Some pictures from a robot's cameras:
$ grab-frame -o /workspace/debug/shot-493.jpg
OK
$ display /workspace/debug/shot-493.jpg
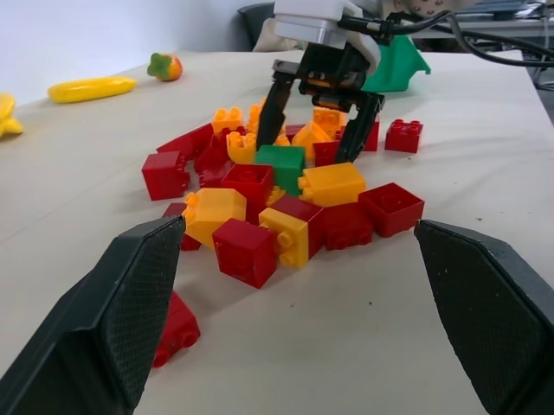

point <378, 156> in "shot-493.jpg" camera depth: 13 in.
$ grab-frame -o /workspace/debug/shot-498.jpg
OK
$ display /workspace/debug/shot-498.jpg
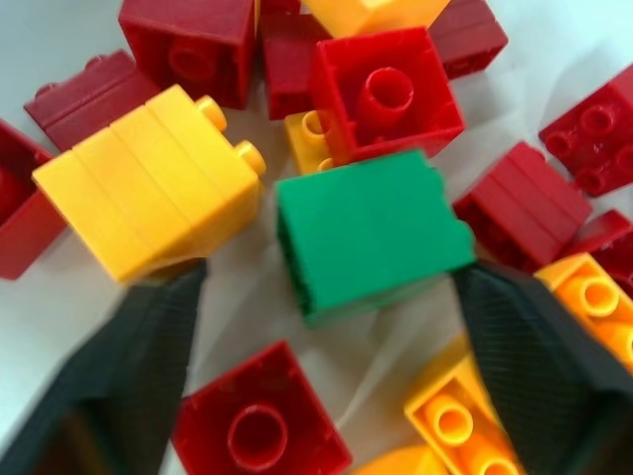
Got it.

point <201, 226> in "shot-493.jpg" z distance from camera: 8 in.
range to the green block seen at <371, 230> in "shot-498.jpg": 3 in.
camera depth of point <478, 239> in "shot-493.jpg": 3 in.
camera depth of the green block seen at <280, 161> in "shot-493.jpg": 10 in.
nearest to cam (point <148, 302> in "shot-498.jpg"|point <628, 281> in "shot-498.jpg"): Point <148, 302> in "shot-498.jpg".
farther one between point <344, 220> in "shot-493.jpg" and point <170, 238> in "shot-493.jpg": Point <344, 220> in "shot-493.jpg".
